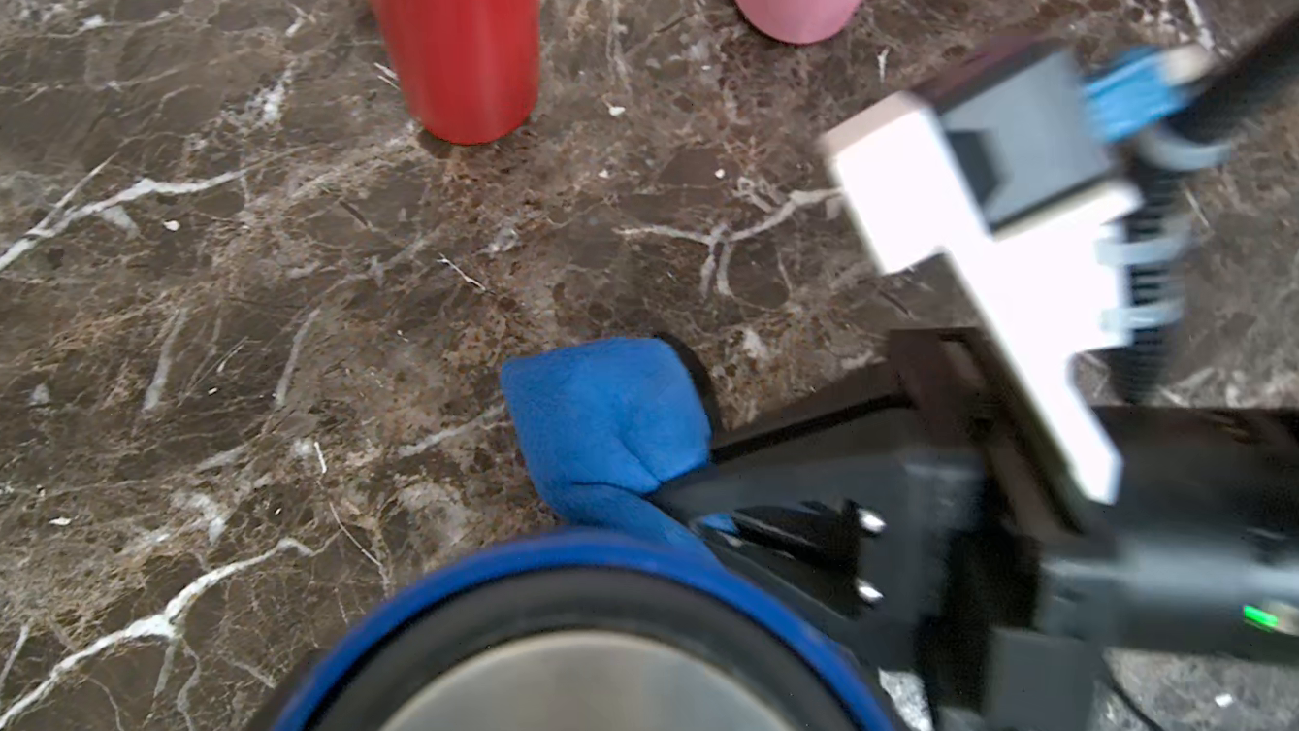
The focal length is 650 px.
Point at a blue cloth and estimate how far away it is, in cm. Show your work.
Pixel: (608, 415)
Opposite edges: (519, 443), (708, 448)
Size in the image = √((708 − 519)² + (448 − 443)²) = 189 px
Physical size ≈ 5.6 cm
Depth = focal length × physical size ÷ size in the image = 650 × 5.6 ÷ 189 = 19.3 cm
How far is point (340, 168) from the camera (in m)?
0.299
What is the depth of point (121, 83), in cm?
30.3
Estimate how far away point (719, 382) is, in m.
0.287
